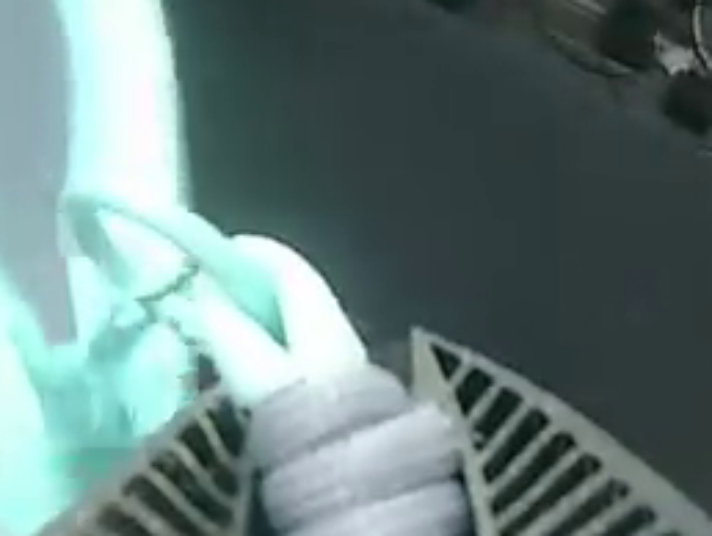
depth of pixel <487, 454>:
108 mm
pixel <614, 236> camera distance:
444 mm
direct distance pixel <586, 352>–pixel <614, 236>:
53 mm
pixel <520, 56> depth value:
482 mm
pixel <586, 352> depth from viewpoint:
412 mm
